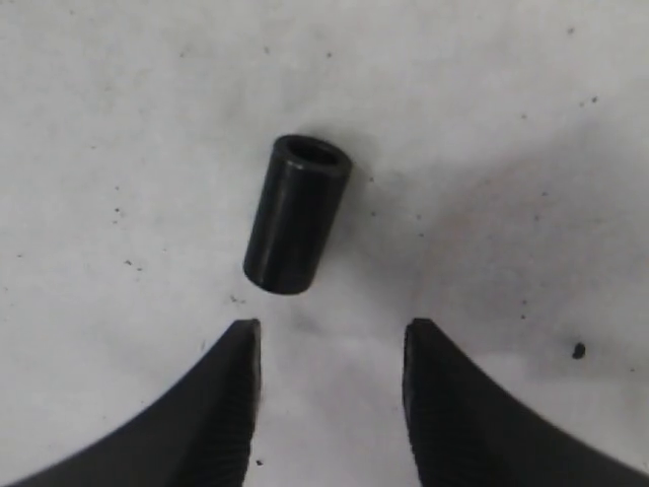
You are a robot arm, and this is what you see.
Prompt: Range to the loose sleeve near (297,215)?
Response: 0.111 m

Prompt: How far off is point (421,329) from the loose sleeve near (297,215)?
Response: 0.037 m

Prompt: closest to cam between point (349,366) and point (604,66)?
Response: point (604,66)

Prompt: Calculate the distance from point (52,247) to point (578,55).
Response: 0.144 m

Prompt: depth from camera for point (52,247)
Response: 0.144 m

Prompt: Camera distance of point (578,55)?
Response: 0.099 m

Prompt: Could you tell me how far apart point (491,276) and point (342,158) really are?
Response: 0.049 m

